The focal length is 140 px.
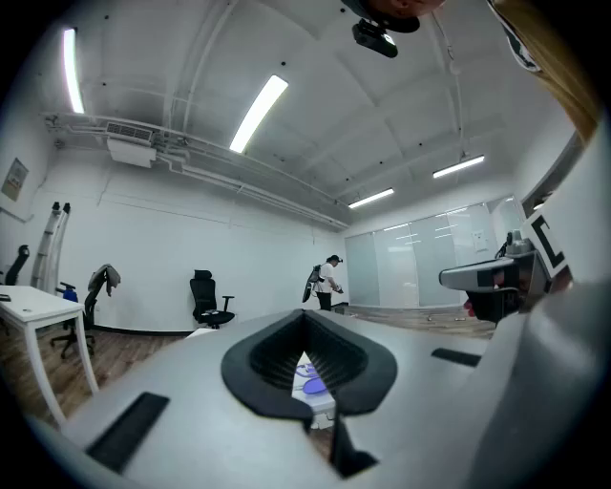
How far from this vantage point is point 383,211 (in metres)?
4.05

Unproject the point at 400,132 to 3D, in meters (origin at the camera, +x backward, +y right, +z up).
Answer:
(-2.198, 1.995, 2.250)

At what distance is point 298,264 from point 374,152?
3293 mm

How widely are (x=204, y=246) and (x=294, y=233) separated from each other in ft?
7.12

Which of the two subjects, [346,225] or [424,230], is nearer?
[424,230]

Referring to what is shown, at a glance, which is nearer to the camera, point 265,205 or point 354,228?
point 265,205

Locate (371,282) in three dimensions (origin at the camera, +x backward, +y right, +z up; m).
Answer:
(-3.991, 2.051, -1.218)

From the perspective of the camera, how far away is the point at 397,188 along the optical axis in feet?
12.37

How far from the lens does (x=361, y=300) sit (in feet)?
13.56

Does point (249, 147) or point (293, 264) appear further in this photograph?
point (293, 264)

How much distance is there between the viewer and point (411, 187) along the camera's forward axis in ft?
11.31

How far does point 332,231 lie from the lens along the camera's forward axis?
5010mm

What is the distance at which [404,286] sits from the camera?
10.780 feet

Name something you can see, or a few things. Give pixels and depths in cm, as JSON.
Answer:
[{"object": "pack", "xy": [310, 373], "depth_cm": 33.0}]

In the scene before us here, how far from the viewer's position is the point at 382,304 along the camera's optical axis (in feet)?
11.87

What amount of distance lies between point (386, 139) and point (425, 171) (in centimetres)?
173.0

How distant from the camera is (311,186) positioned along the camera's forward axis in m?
2.90

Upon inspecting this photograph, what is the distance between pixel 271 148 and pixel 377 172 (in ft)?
8.63
